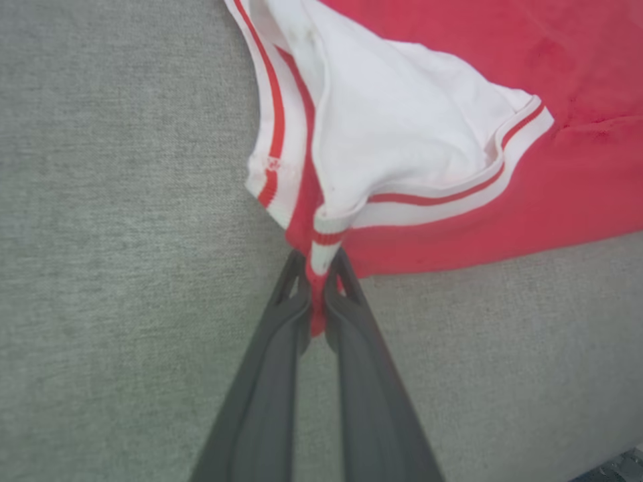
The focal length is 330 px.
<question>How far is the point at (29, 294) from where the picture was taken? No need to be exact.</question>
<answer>12 cm.</answer>
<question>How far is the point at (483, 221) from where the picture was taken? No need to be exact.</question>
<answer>16 cm.</answer>
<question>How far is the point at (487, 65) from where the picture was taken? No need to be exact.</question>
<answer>19 cm.</answer>
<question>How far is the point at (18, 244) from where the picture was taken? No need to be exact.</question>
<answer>12 cm.</answer>
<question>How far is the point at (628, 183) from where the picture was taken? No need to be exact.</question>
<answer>19 cm.</answer>
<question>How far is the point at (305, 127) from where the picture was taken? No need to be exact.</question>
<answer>13 cm.</answer>
